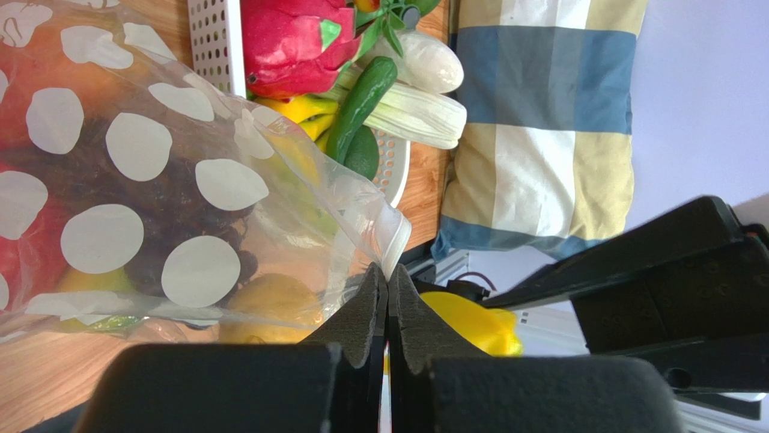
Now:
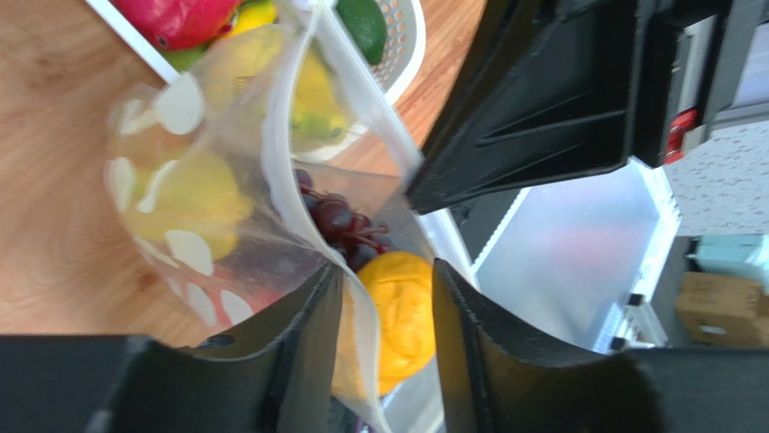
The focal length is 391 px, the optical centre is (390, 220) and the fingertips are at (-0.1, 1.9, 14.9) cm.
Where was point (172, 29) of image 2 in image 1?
[268, 77]
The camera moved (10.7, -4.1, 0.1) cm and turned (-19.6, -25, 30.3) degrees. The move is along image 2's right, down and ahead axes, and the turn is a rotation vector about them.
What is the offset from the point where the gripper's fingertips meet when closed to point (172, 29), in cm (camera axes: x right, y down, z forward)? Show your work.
In image 1: (268, 77)
Lens distortion: small
Corrected for the turn = (268, 77) rotated by (19.6, 25, -30.3) degrees = (334, -27)
Disparity in x = 334 - 172 = 162 px
Pixels from centre = 334 - 390 = -56 px
Depth = (focal length × move right - pixels from centre × move ahead) / disparity = (391 × 10.7 - (-56) × 0.1) / 162 = (4183.7 - (-5.6)) / 162 = 4189.3 / 162 = 25.9 cm
Right of the camera ≈ -14.6 cm
Down from the camera ≈ -12.8 cm
Offset = (right, down, depth) - fingertips = (-14.6, -12.8, 25.9) - (-0.1, 1.9, 14.9) = (-14.5, -14.7, 11.0) cm
Would the fingertips close on that exact spot? no
